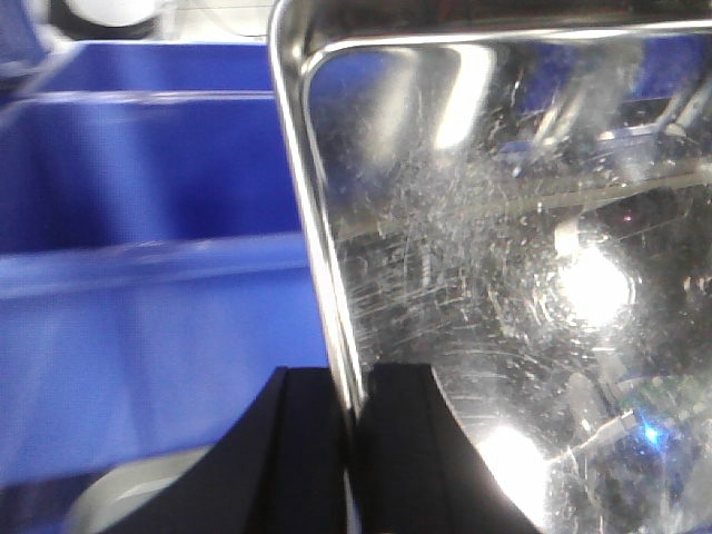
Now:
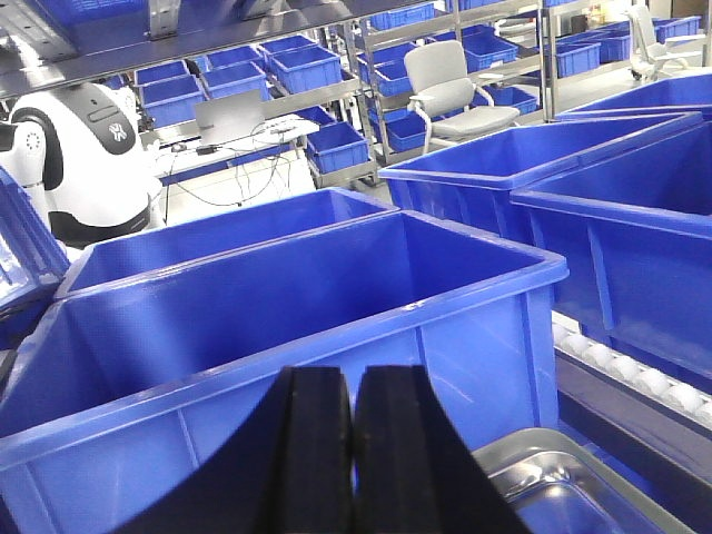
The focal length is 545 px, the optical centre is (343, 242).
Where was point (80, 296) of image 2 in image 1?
[50, 101]
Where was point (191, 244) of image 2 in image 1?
[192, 71]
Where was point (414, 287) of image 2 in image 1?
hidden
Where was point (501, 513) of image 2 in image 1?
on the gripper
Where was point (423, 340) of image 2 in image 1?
hidden
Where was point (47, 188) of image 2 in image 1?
out of view
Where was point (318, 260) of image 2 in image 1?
hidden
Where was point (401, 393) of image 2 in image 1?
on the gripper
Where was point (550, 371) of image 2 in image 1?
hidden
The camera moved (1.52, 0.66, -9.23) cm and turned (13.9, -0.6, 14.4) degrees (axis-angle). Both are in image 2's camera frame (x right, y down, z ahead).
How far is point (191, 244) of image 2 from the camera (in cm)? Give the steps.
In image 1: (192, 71)
Lens distortion: small
Corrected for the turn = (192, 71) rotated by (-13.9, 0.6, -14.4) degrees = (183, 247)
Parallax in x = 183 - 191 = -8 px, too small to triangulate
Estimated depth ≈ 96.4 cm
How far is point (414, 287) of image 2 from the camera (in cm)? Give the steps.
In image 1: hidden, so can't triangulate
Estimated depth ≈ 77.1 cm
